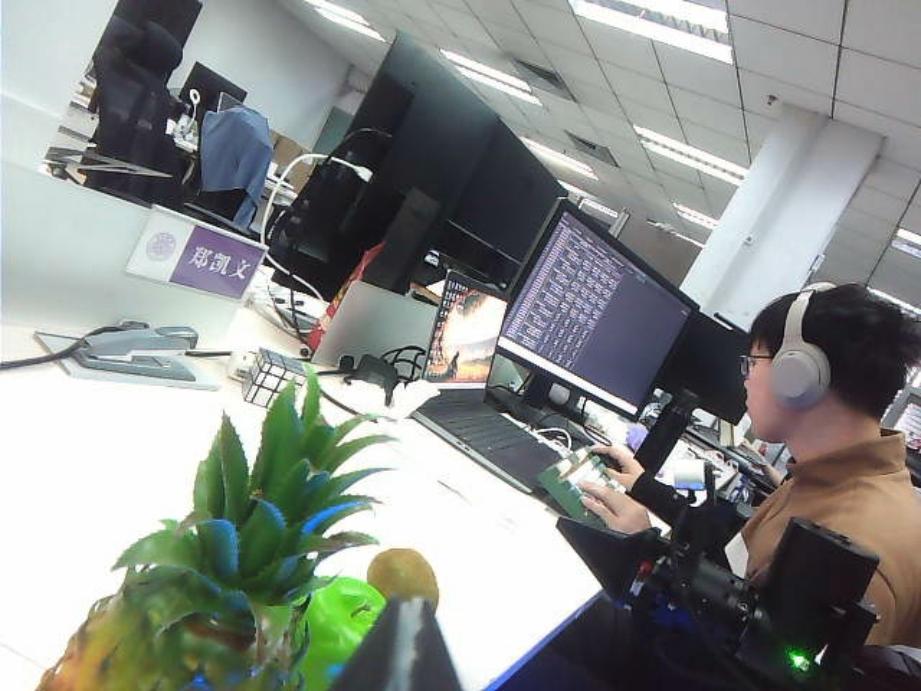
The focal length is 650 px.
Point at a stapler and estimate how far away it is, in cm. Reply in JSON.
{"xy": [146, 351], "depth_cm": 72.8}
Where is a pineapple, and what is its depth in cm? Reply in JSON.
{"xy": [206, 612], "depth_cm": 25.7}
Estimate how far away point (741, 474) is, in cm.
318.9
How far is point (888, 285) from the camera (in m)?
5.985
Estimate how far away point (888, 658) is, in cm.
47.0
